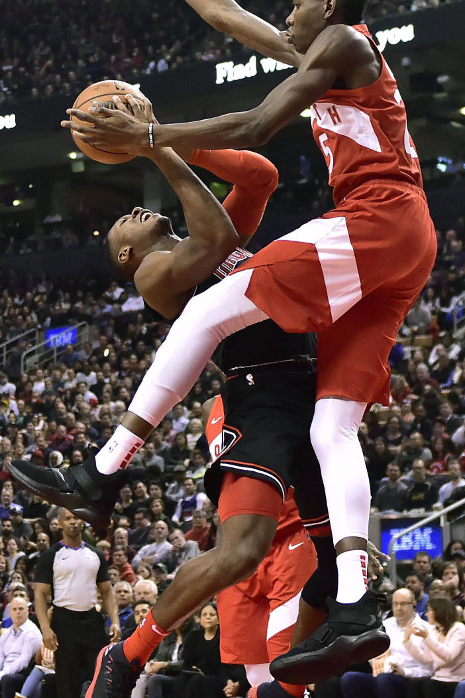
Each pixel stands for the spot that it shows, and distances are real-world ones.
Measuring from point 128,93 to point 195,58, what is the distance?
73.4 ft

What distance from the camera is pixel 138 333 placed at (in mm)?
22807

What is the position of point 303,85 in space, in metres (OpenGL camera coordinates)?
(0.24, 0.87, -3.92)

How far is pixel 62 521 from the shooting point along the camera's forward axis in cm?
949

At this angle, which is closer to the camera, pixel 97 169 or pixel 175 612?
pixel 175 612

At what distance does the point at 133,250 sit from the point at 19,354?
20913 mm

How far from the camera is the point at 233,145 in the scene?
13.0 feet

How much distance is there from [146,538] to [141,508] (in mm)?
925

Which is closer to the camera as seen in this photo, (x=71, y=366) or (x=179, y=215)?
(x=71, y=366)

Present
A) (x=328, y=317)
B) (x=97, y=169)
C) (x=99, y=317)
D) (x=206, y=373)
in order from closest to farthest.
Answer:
1. (x=328, y=317)
2. (x=206, y=373)
3. (x=99, y=317)
4. (x=97, y=169)

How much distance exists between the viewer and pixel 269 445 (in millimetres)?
4193

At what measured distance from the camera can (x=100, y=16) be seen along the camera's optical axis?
29.5 meters

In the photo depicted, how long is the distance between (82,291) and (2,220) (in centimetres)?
589

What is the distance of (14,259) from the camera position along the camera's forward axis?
28.9m

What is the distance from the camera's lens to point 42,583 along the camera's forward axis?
9520mm

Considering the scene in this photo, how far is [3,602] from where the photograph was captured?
13280mm

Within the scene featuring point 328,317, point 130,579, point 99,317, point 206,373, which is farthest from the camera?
point 99,317

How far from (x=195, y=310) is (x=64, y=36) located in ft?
88.2

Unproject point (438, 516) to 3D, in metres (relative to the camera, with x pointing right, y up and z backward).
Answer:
(2.14, -1.74, -12.36)

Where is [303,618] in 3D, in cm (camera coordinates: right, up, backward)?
(27, -102, -453)

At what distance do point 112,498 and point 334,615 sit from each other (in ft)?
2.88

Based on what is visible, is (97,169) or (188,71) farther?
(97,169)

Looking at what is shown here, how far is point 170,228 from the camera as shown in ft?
16.1
